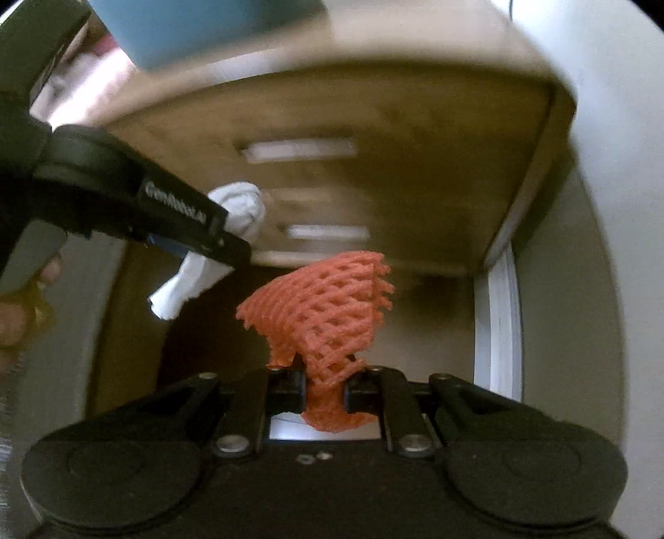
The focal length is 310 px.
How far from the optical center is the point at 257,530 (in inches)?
1.35

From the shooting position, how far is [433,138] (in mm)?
255

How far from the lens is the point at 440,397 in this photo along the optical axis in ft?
0.257

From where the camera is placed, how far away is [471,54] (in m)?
0.178

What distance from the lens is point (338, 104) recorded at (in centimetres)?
23.4

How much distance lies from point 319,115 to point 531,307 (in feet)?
1.303

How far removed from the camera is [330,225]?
41.5cm

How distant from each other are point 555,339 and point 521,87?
1.006ft

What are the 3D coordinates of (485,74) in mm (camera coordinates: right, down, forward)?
(125, -165, 181)

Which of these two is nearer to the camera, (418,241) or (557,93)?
(557,93)

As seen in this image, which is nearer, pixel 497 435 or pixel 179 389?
pixel 497 435

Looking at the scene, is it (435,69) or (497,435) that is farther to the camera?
(435,69)

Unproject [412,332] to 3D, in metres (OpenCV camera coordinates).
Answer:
(0.160, 0.098, 0.562)

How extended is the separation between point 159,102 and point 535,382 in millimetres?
581

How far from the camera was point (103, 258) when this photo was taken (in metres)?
0.319

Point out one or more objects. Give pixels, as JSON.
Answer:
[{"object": "orange foam fruit net", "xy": [327, 307]}]

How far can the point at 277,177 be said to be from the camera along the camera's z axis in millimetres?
330

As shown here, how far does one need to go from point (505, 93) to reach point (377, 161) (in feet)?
0.486
